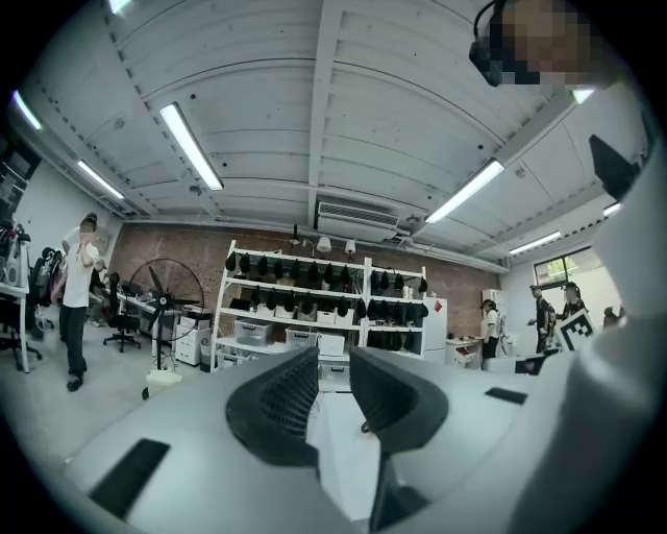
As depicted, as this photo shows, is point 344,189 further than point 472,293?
No

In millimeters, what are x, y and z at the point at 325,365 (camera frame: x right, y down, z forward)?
(-141, 1416, 2081)

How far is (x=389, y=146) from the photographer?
5.211 ft

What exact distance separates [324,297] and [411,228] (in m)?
2.358

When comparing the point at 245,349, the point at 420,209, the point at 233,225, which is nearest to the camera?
the point at 245,349

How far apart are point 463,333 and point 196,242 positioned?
22.919 ft

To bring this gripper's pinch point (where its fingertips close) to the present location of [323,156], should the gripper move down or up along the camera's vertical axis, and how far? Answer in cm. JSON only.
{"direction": "up", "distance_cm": 156.0}

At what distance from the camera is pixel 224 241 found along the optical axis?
301.8 cm

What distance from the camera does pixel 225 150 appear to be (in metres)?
1.672

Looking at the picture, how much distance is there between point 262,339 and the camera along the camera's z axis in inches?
81.72

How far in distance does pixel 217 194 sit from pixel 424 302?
4499 millimetres

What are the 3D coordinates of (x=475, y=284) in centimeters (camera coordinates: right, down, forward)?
(419.7, 47.2, 378.7)

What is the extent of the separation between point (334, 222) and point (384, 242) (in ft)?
4.183

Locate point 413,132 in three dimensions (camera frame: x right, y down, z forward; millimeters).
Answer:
(879, -1533, 1345)

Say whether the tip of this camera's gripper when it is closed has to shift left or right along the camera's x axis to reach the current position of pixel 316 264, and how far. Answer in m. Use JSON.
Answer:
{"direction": "left", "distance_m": 0.294}

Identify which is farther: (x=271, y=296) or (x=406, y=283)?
(x=406, y=283)

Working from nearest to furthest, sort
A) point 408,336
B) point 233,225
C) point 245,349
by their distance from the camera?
point 245,349 < point 408,336 < point 233,225

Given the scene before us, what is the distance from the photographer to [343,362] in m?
2.168

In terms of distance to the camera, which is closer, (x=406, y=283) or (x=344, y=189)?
(x=344, y=189)

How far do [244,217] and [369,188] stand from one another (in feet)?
9.562

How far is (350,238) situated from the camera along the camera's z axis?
333.5cm

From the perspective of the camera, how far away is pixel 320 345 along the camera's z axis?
2.081 metres

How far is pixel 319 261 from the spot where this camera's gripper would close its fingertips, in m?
2.297

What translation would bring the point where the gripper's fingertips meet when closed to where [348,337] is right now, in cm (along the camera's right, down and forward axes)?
(24.5, 126.4, 274.6)

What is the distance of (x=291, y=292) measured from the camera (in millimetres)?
2179

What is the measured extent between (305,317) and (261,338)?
751 mm

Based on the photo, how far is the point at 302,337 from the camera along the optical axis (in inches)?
80.79
